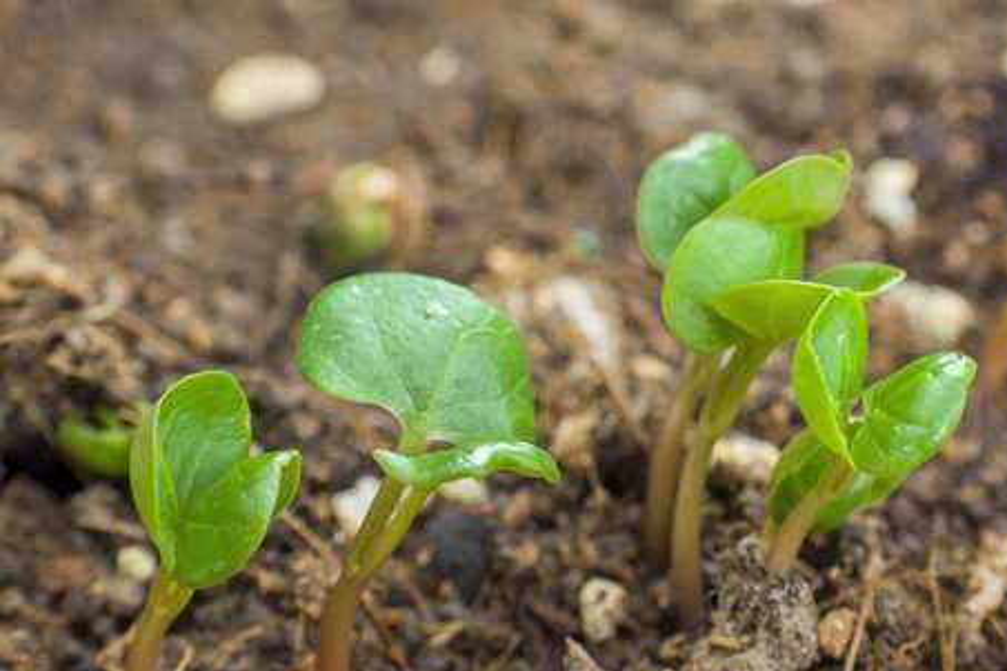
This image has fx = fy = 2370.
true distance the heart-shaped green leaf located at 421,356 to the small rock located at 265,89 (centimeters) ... 12.3
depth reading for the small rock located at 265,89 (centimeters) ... 35.0
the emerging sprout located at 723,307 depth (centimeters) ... 23.4
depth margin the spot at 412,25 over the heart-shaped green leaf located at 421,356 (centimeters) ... 13.0
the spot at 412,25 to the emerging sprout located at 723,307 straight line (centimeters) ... 14.7
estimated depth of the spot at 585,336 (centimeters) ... 30.2
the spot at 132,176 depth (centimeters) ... 33.2
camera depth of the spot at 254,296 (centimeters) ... 31.3
